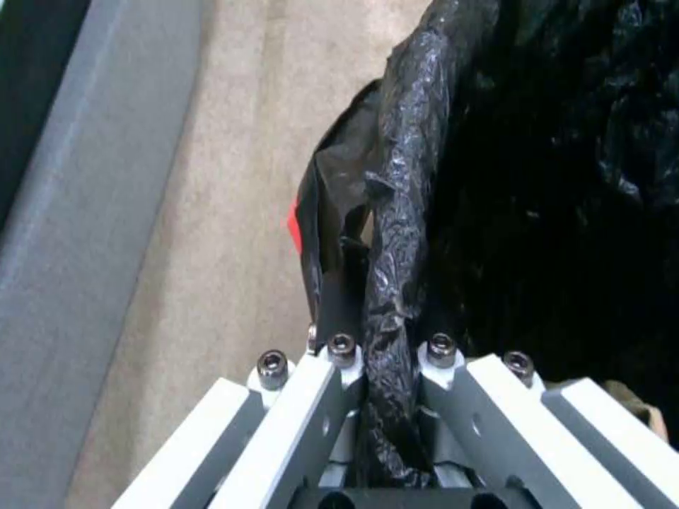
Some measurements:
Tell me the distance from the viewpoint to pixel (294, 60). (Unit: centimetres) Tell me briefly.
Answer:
Approximately 63.4 centimetres.
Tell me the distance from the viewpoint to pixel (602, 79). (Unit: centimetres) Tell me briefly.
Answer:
Approximately 17.2 centimetres.
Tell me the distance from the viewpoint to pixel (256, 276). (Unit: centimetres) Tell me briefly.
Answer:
Approximately 49.7 centimetres.
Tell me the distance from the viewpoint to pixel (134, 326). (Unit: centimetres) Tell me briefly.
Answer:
Approximately 49.8 centimetres.
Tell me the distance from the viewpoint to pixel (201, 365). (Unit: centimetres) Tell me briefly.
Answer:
Approximately 46.4 centimetres.
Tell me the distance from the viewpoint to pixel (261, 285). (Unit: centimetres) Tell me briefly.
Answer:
Approximately 49.1 centimetres.
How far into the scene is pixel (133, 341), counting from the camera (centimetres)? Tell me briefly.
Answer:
That's 49.0 centimetres.
